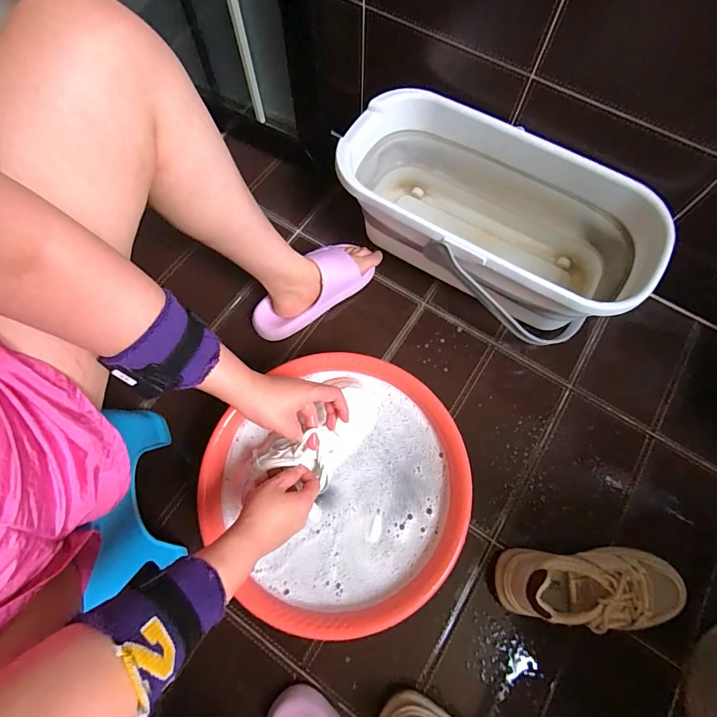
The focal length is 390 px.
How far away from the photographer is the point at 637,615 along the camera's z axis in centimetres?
52.6

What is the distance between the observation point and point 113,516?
503 millimetres

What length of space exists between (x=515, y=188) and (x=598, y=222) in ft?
0.505

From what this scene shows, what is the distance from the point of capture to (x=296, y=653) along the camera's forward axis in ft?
1.881

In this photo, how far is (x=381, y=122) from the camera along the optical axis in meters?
0.697

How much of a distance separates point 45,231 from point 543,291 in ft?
1.907

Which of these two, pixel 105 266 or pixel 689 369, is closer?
pixel 105 266

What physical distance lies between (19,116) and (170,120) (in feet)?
0.397

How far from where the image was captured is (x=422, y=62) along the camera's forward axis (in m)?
0.734

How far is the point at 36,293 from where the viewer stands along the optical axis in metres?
0.288

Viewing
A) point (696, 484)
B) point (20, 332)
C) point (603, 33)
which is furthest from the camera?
point (696, 484)

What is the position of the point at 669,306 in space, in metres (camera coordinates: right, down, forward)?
(0.585, -0.098, 0.742)

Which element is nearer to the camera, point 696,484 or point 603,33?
point 603,33

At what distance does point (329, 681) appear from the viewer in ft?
1.840

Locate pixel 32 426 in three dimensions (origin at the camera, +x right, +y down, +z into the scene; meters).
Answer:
(-0.288, 0.060, 0.349)

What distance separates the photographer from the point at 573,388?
0.708 meters

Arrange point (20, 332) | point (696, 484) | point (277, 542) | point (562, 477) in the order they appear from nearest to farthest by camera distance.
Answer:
point (20, 332) < point (277, 542) < point (562, 477) < point (696, 484)

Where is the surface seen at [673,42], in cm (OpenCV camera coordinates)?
(38.2, -38.2, 47.8)

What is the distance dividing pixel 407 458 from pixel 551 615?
10.22 inches

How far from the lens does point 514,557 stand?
58.5 centimetres

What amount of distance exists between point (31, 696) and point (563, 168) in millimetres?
859

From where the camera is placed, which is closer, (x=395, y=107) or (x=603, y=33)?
(x=603, y=33)

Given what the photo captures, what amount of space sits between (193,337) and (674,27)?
0.652 m
